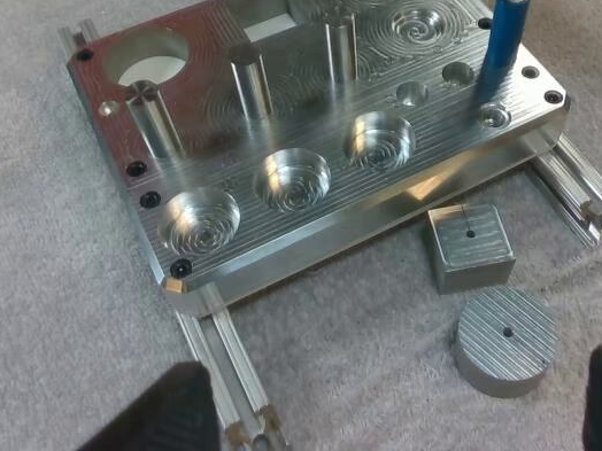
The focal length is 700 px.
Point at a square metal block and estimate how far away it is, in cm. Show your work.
Position in the image: (469, 246)
Opposite edges: (432, 253), (507, 238)
Span in the image = sqrt((507 - 432)^2 + (253 - 238)^2) = 76 px
Actual span ≈ 4.2 cm
Depth = focal length * actual span / span in the image = 700 * 4.2 / 76 = 38.7 cm
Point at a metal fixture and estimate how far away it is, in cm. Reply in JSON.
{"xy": [326, 130], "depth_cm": 38.8}
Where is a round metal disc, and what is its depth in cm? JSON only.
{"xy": [506, 339], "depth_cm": 34.9}
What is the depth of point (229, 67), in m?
0.414
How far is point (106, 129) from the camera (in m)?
0.390
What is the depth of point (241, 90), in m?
0.375
